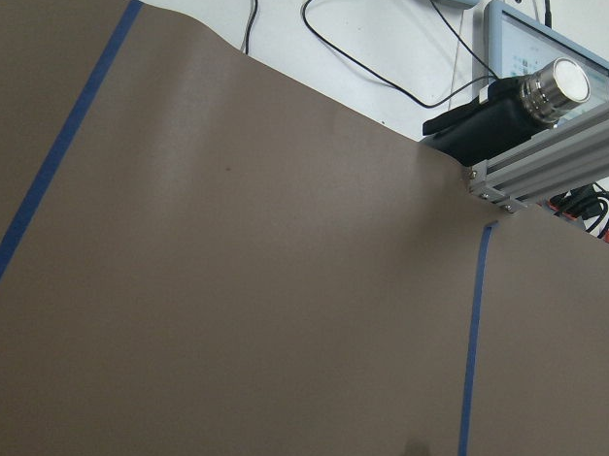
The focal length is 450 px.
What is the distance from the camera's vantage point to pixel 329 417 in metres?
0.356

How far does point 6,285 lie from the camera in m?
0.293

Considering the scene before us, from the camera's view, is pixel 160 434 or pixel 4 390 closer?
pixel 4 390

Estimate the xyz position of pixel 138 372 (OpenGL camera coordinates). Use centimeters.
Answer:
(-11.5, -10.0, -31.2)

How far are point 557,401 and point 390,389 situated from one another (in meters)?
0.206

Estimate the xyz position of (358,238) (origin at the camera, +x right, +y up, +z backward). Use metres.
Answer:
(0.050, -0.009, -0.416)

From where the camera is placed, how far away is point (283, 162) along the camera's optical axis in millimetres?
404

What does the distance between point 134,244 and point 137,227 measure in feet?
0.044

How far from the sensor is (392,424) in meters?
0.377

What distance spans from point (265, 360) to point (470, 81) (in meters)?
0.562

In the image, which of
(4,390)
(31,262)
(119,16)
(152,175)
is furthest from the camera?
(119,16)

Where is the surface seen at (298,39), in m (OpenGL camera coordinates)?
(-0.008, 0.244, -0.584)

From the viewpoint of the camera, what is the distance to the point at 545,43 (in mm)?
768

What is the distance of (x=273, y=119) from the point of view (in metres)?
0.411

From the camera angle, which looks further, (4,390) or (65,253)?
(65,253)

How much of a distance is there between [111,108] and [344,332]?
261 millimetres

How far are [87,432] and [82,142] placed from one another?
0.203 metres

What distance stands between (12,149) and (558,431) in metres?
0.546

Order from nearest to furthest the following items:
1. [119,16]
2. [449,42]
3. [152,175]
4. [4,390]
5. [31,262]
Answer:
[4,390] < [31,262] < [152,175] < [119,16] < [449,42]

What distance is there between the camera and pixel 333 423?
1.166ft

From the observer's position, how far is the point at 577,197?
0.640m

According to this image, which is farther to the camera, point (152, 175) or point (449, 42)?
point (449, 42)

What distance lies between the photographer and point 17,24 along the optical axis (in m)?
0.338
